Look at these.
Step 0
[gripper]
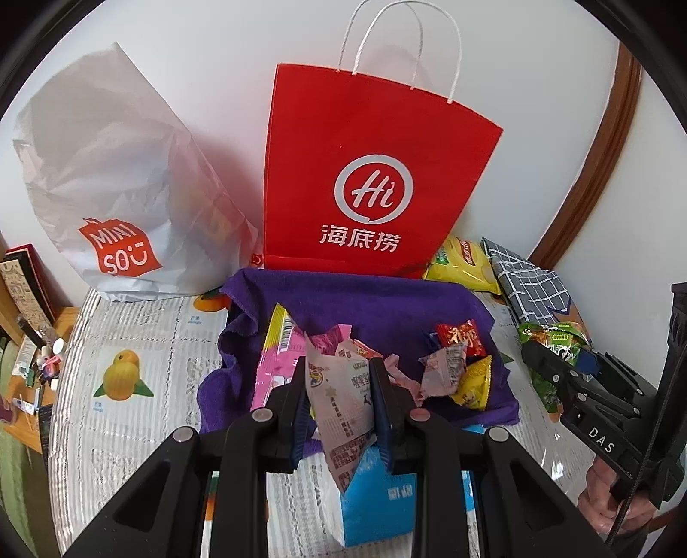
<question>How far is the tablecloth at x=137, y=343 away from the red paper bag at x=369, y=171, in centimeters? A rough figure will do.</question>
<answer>The estimated distance from the red paper bag at x=369, y=171 to the tablecloth at x=137, y=343 is 33 cm.</answer>
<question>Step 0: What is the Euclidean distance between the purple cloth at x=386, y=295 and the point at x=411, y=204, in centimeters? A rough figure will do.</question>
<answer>The direct distance between the purple cloth at x=386, y=295 and the point at x=411, y=204 works out to 13 cm.</answer>
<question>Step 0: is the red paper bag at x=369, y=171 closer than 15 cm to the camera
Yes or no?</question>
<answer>No.</answer>
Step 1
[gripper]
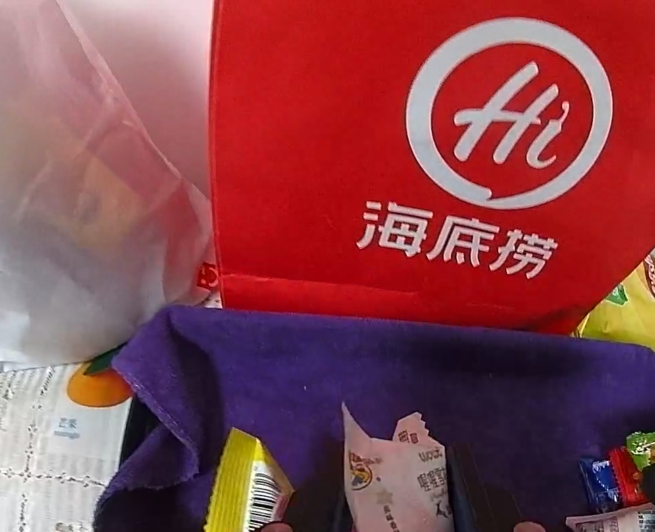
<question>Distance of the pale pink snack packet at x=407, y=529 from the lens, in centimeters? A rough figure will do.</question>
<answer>Along the camera's viewing axis, the pale pink snack packet at x=407, y=529 is 9 cm out.</answer>
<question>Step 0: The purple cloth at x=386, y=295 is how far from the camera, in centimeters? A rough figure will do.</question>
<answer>The range from the camera to the purple cloth at x=386, y=295 is 36 cm.</answer>
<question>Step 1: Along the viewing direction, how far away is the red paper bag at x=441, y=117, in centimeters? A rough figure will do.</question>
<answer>The camera is separated from the red paper bag at x=441, y=117 by 14 cm.</answer>
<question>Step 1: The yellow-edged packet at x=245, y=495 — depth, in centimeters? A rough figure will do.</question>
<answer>Looking through the camera, the yellow-edged packet at x=245, y=495 is about 12 cm away.</answer>
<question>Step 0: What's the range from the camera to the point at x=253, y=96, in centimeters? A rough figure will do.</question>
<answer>Seen from the camera, the point at x=253, y=96 lies at a depth of 24 cm.</answer>
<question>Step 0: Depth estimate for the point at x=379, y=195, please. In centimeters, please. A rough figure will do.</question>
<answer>The picture puts the point at x=379, y=195 at a depth of 26 cm.</answer>
